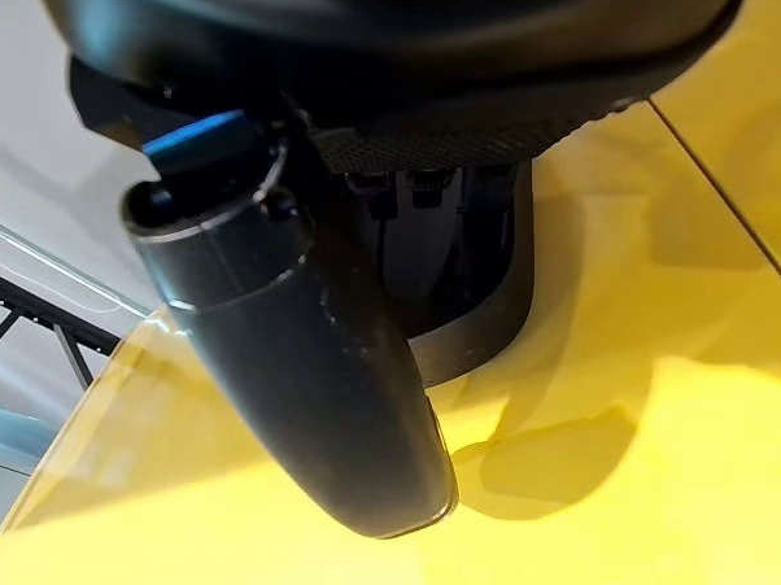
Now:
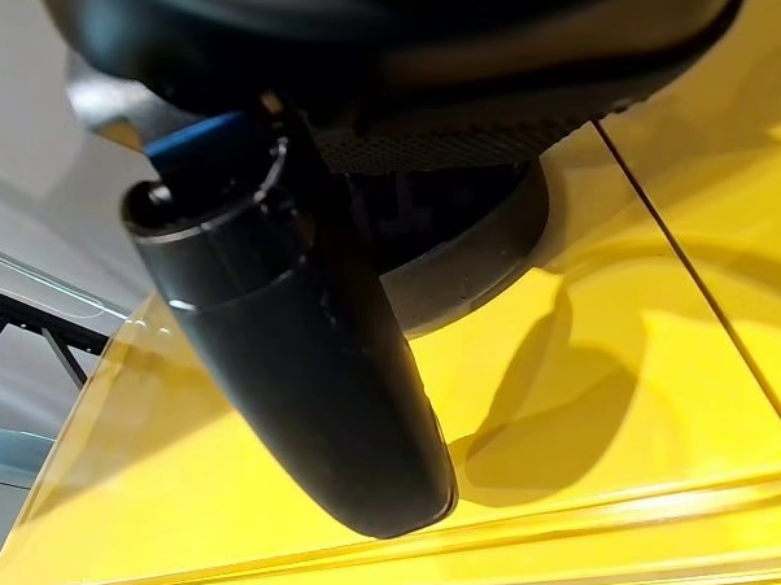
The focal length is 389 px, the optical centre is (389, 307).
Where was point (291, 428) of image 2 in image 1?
on the gripper
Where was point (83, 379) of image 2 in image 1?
[89, 380]
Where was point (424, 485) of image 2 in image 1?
on the gripper
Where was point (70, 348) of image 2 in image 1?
[80, 346]
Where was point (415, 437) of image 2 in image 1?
on the gripper
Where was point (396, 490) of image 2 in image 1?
on the gripper
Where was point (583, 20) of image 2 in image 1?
on the gripper
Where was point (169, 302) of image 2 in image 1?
on the gripper
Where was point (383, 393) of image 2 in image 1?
on the gripper
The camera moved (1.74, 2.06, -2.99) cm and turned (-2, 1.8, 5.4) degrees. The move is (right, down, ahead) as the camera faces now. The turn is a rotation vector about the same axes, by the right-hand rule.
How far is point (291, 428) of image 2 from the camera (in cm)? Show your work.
Match in image 1: it moves with the camera, so can't triangulate
Estimated depth ≈ 6.2 cm
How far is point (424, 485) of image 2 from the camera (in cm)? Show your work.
Match in image 1: it moves with the camera, so can't triangulate
Estimated depth ≈ 7.6 cm
